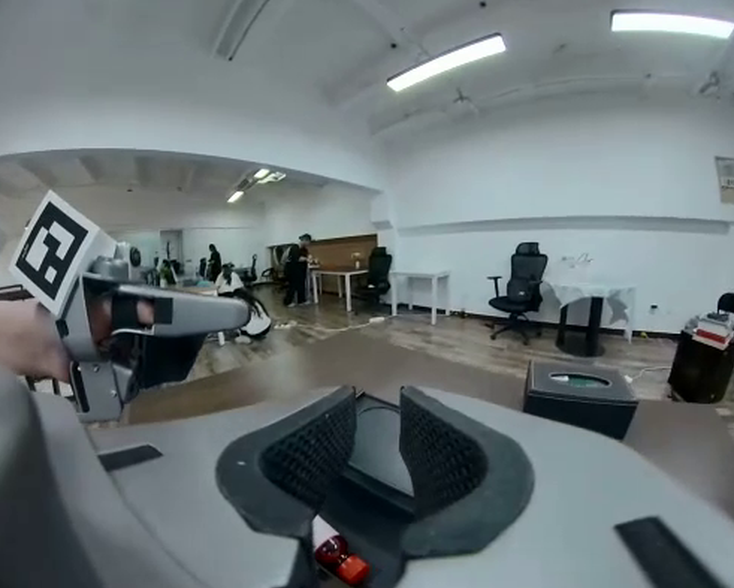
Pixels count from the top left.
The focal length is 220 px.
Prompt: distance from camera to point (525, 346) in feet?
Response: approx. 7.8 ft

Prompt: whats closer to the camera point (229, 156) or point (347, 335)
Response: point (347, 335)

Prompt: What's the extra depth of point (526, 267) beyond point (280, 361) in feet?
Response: approx. 6.1 ft

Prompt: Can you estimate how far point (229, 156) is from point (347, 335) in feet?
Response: approx. 8.2 ft

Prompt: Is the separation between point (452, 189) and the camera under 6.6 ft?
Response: no

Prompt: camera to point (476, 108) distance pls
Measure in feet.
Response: approx. 8.5 ft

